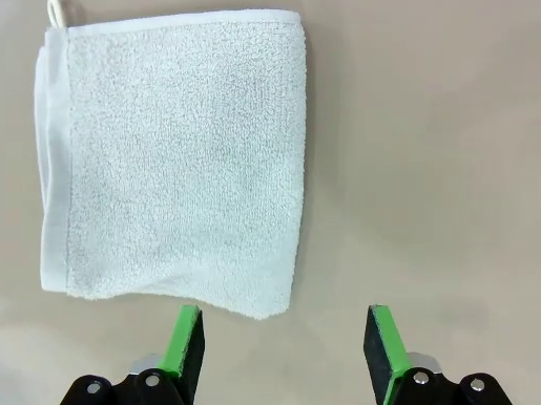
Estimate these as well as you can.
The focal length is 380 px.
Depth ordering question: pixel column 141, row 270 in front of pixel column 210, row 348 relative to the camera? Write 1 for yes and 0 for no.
1
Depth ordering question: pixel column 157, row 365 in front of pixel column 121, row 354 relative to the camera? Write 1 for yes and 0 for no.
1
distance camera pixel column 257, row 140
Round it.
Maybe 21 centimetres.
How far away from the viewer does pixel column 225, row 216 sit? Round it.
Estimated at 23 centimetres.
